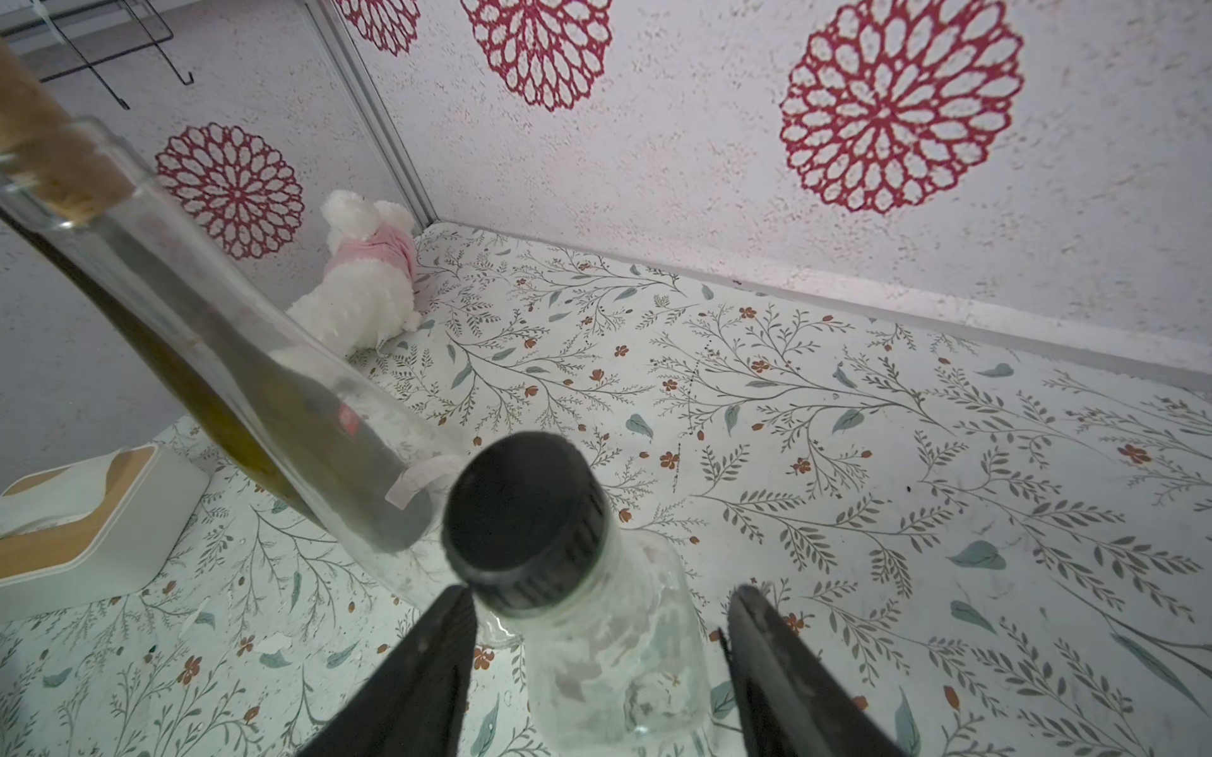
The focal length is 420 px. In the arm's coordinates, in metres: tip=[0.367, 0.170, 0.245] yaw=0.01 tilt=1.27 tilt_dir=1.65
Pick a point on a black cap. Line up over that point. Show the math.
Black cap: at (524, 524)
Where the gripper would land: (603, 612)
Offset right in the image: about -0.007 m
Offset up in the image: about 0.002 m
Image right, in the arm's axes = (cos(yaw), sin(yaw)) = (cos(0.01), sin(0.01)) = (1.000, 0.010)
Image up, in the arm's axes = (-sin(yaw), cos(yaw)) = (-0.010, 1.000)
Move = offset right * image right + offset up * image up = -0.007 * (1.000, 0.010) + 0.002 * (-0.010, 1.000) = (-0.007, 0.002) m
Goal = tip + move = (0.367, 0.170) + (-0.007, 0.002) = (0.360, 0.172) m
Length of the move = sqrt((-0.007)^2 + 0.002^2) = 0.007 m
Lined up to begin with (within 0.02 m)? 0.007 < 0.02, so yes
